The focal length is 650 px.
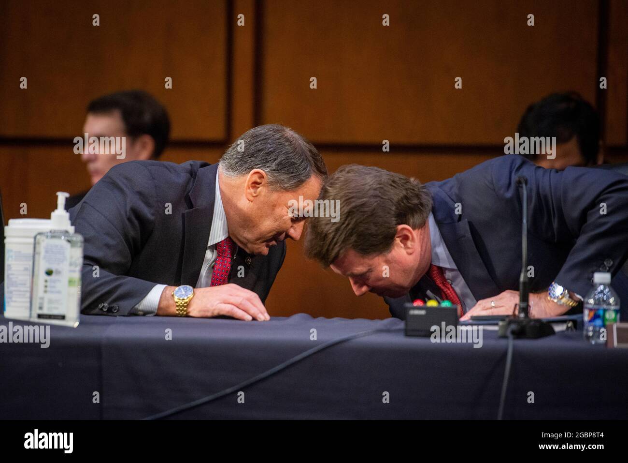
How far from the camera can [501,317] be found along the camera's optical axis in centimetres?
143

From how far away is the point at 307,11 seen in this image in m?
3.37

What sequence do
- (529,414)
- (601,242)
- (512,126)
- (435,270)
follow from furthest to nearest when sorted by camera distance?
(512,126) → (435,270) → (601,242) → (529,414)

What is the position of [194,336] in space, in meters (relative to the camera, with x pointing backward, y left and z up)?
(-1.26, 0.23, -0.20)

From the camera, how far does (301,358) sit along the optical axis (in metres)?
1.21

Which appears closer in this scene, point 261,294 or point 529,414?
point 529,414

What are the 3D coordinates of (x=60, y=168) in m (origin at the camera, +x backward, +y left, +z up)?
(-3.54, 1.38, 0.34)

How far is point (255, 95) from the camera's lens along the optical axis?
342 centimetres

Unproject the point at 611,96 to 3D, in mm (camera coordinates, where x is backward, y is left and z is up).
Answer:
(-3275, -1500, 681)

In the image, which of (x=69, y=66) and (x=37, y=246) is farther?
(x=69, y=66)

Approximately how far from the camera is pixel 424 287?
207cm

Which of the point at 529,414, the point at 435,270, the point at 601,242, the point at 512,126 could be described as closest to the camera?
the point at 529,414

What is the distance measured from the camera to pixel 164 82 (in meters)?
3.41

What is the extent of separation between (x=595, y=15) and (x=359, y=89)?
1232mm

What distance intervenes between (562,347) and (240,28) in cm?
265

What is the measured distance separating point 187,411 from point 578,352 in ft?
2.41

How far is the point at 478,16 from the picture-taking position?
3.30 m

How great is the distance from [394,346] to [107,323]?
622 millimetres

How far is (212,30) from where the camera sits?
3.38m

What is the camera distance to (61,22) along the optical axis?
3.45 metres

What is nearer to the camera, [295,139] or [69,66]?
[295,139]

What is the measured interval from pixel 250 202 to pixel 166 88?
64.1 inches

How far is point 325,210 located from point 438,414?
83 cm
